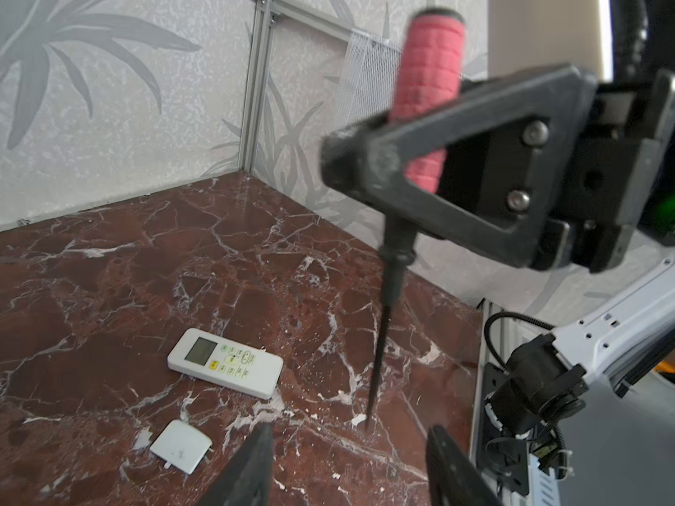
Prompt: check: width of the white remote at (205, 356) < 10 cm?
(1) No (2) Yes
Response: 2

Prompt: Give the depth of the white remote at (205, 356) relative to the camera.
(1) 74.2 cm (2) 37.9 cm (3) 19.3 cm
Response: 2

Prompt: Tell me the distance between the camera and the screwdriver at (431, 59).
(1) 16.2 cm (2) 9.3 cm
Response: 2

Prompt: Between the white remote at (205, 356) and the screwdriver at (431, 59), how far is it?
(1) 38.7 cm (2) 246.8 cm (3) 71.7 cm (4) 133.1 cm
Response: 1

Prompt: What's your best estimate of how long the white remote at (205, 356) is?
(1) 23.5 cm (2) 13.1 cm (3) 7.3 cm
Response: 2

